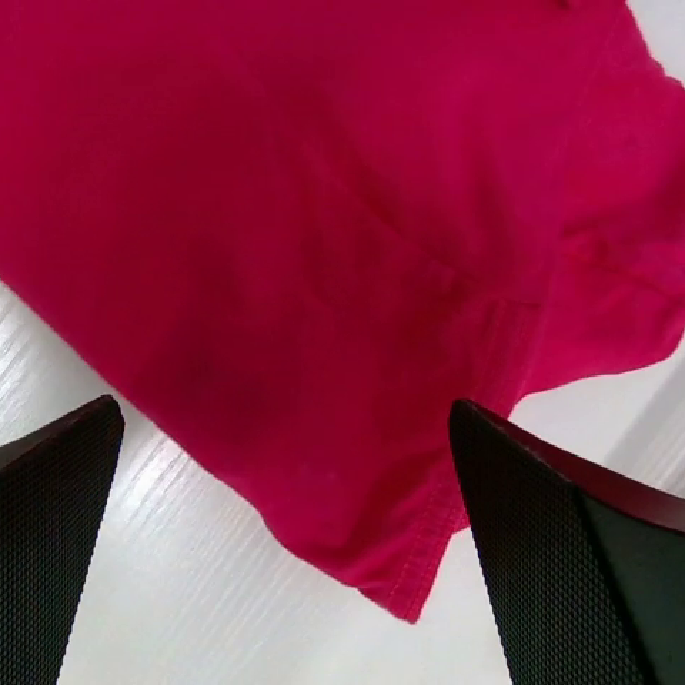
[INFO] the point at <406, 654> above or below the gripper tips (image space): below
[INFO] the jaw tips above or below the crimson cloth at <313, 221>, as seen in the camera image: below
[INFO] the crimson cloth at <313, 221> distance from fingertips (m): 0.054
